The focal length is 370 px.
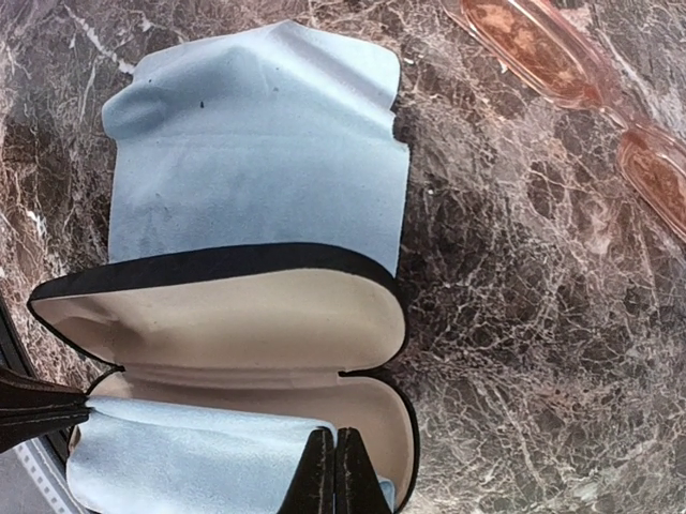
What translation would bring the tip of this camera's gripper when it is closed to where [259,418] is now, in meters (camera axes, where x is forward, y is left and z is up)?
(0.008, 0.022, 0.004)

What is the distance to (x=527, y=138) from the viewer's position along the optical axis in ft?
0.372

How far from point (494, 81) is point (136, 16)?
18.4 centimetres

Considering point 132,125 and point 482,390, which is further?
point 132,125

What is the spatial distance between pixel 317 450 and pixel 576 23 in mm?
173

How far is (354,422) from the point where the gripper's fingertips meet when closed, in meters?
0.022

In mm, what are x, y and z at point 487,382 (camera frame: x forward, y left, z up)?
(123, -57, -46)

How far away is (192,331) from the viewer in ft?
0.393

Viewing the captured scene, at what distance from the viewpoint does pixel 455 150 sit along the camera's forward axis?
0.120 m

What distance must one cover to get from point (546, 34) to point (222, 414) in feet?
0.587

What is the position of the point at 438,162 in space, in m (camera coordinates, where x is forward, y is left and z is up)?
(0.122, -0.037, 0.033)

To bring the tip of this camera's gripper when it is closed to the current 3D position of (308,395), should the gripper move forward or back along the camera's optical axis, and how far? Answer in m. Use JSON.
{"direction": "forward", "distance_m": 0.026}

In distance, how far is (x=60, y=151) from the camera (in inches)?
6.71

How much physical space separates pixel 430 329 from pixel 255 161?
0.091 meters

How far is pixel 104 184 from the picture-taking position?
0.161 metres

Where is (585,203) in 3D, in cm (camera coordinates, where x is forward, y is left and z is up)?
(11.0, -9.1, 1.9)

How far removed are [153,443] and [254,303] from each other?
7.4cm

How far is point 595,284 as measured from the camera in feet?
0.362

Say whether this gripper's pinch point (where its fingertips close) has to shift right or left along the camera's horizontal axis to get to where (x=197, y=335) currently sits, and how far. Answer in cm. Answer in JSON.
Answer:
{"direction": "left", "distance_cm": 4.8}

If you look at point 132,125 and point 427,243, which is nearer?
point 427,243

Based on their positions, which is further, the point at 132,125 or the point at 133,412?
the point at 132,125

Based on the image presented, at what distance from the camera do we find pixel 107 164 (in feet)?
0.524

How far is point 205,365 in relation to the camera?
0.130 meters

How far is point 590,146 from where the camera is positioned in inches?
4.22

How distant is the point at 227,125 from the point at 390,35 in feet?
0.244
